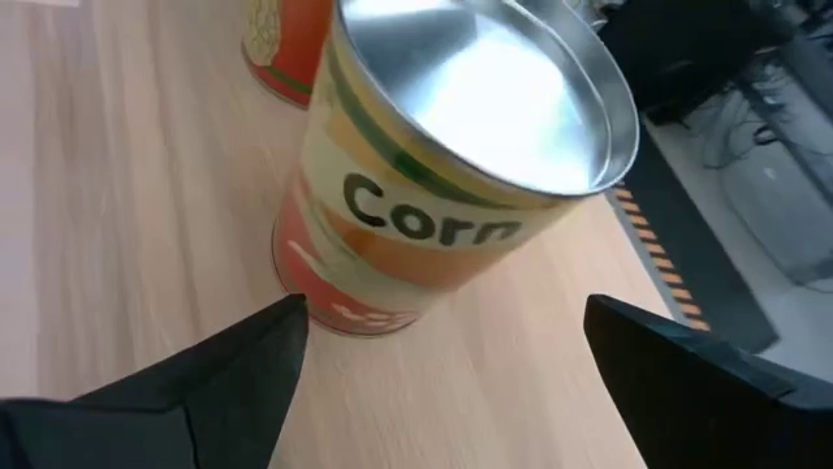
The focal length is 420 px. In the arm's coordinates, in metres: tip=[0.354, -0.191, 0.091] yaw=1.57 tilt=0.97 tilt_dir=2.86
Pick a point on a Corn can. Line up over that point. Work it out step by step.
Corn can: at (449, 170)
Where the gripper would land: (387, 359)
Error right in the picture ~ -0.018 m (as if seen from straight overhead; perspective puts the point's pixel right of the landing spot)
Error up in the picture ~ 0.013 m
Picture right, in the arm's axes = (cos(yaw), sin(yaw)) = (cos(1.57), sin(1.57)) = (0.001, 1.000)
Picture up, in the arm's axes = (-sin(yaw), cos(yaw)) = (-1.000, 0.001)
Move = error right * picture right + error up * picture up = -0.018 * (0.001, 1.000) + 0.013 * (-1.000, 0.001) = (-0.013, -0.018) m
Target = tip + move = (0.354, -0.191) + (-0.013, -0.018) = (0.341, -0.209) m
Distance to move = sqrt((-0.013)**2 + (-0.018)**2) = 0.022 m
Already lined up (within 0.02 m)? 0.022 >= 0.02, so no
